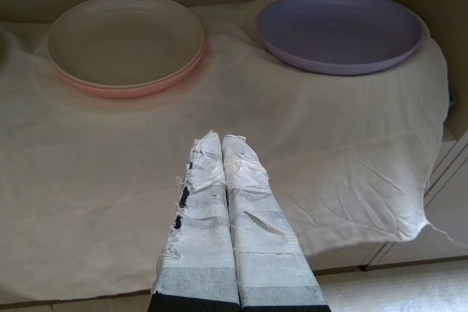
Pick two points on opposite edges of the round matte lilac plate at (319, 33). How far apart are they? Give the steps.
True size: about 19.8 cm
Opposite edges: (260, 33), (422, 33)
Size in the image = 422 - 260 = 162 px
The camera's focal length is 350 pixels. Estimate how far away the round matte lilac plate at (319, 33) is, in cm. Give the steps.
Distance from the camera = focal length * true size / size in the image = 350 * 19.8 / 162 = 42.8 cm
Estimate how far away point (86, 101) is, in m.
0.394
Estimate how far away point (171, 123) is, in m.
0.393
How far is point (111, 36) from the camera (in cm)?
48.0
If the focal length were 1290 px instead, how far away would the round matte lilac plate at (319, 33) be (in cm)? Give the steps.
Distance from the camera = focal length * true size / size in the image = 1290 * 19.8 / 162 = 157.7 cm
